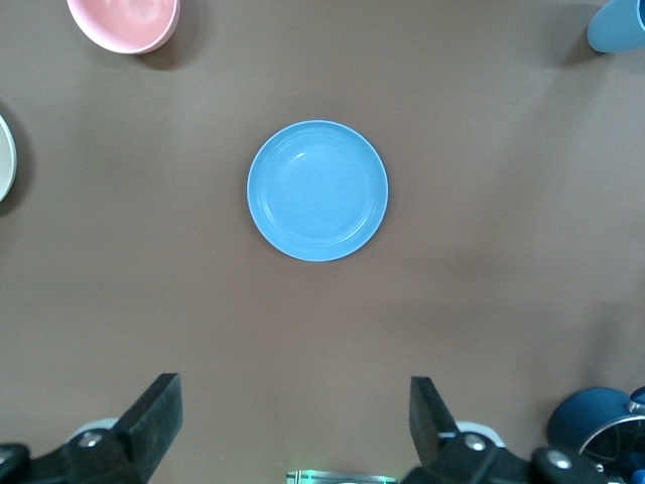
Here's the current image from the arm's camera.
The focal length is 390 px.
Q1. How far from the camera would you say the point at 92,291 is in centimetres?
A1. 61.1 centimeters.

Q2. What distance separates the point at 16,108 from the point at 524,123 in centimetres?
A2. 72.1 centimeters.

Q3. What's the distance to the point at 554,445 from the camera position in centimetres?
A3. 63.4 centimeters.

Q4. i need the depth for the point at 16,108
Report lengths in centimetres.
A4. 55.1 centimeters.

Q5. Find the distance between the point at 180,248 and the camera. Report lengths in centimetres.
A5. 59.3 centimeters.

Q6. What's the z-distance of the point at 70,393 from the camera in centimetres?
A6. 65.3 centimeters.

Q7. What's the camera depth reading for the point at 384,141 in centimetres?
A7. 55.4 centimeters.

Q8. What's the distance from my viewpoint to the point at 524,123 in centimetres?
A8. 54.5 centimeters.

